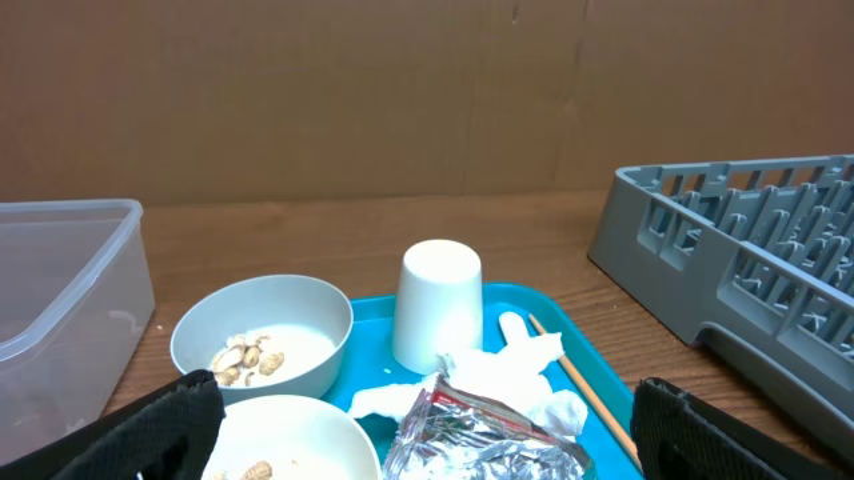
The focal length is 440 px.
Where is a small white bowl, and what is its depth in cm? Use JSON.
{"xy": [288, 431], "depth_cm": 24.9}
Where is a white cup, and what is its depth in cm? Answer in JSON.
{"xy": [441, 302], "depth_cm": 30.4}
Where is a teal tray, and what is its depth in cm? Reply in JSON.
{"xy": [371, 371], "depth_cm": 32.7}
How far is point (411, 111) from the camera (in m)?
0.576
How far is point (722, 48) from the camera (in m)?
0.625
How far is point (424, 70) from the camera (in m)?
0.553
